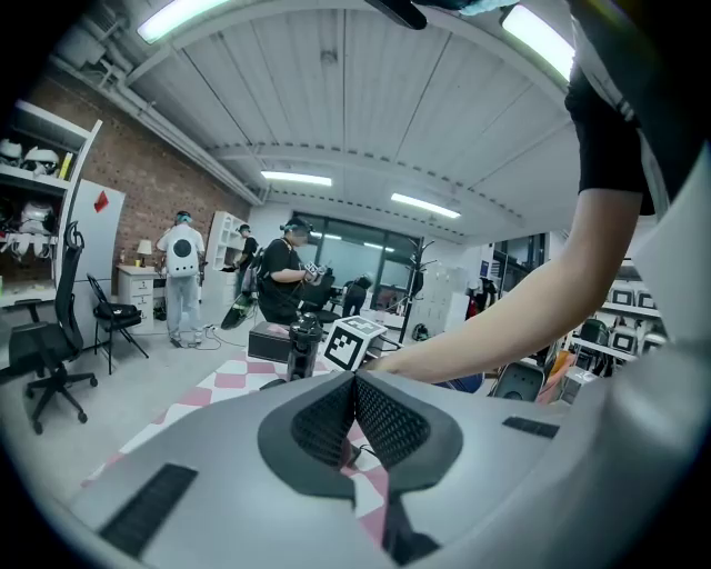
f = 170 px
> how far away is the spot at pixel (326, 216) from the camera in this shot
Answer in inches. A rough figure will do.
That's 168 in.
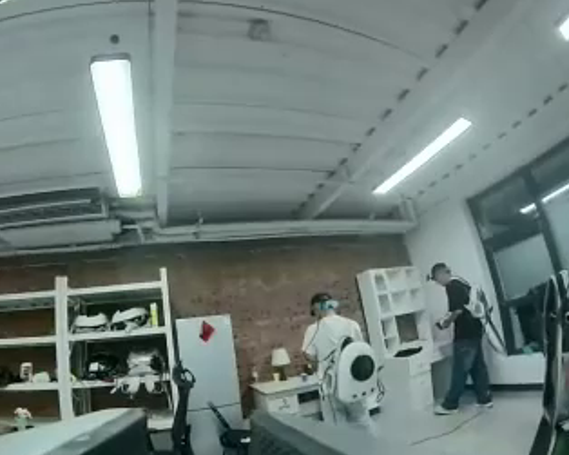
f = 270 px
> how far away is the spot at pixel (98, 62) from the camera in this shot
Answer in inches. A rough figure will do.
That's 42 in.
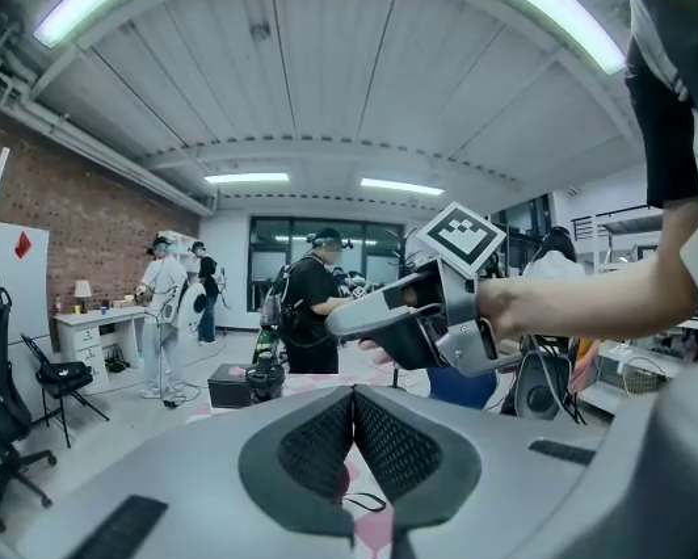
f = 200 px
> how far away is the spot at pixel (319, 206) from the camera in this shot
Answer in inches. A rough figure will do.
That's 167 in.
